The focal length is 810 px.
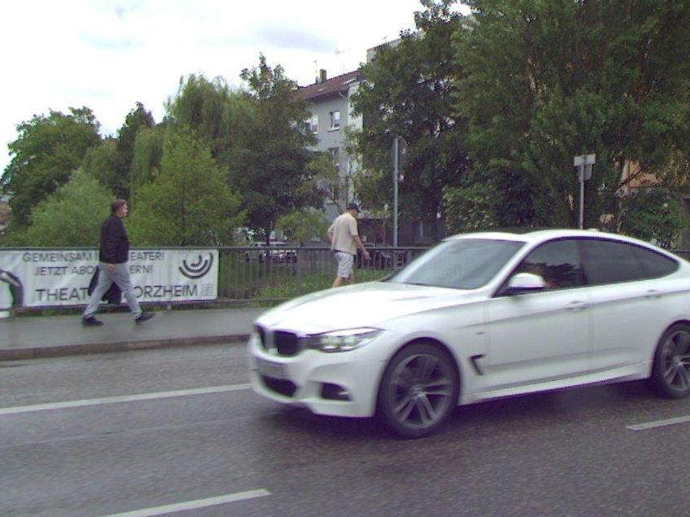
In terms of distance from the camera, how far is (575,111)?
75.9ft

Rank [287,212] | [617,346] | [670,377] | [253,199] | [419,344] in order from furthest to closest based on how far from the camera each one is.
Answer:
[253,199] > [287,212] > [670,377] > [617,346] > [419,344]

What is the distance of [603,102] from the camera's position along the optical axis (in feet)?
76.9

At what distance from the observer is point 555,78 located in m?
25.0

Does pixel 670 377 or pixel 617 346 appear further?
pixel 670 377

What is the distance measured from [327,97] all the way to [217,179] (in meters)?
27.1

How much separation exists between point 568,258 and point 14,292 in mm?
8344

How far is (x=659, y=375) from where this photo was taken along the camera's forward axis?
316 inches

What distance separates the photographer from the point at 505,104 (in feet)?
84.8

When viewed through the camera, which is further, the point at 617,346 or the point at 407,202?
the point at 407,202

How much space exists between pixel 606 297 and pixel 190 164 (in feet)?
106

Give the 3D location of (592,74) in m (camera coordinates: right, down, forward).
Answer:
(7.53, -5.38, 24.18)

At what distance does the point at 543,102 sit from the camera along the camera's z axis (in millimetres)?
24413

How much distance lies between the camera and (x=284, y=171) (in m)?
46.0

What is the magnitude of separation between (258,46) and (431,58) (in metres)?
17.4

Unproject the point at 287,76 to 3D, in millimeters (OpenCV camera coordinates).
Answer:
(-3455, -10548, 48091)

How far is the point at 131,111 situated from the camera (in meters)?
68.1

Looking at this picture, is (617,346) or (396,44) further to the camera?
(396,44)

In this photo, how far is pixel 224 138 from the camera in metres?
47.7

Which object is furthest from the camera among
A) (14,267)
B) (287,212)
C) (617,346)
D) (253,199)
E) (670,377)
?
(253,199)

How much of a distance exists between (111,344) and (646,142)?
18.6 m

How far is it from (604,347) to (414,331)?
1820mm

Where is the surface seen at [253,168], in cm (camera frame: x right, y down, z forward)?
(-517, -498, 4580)
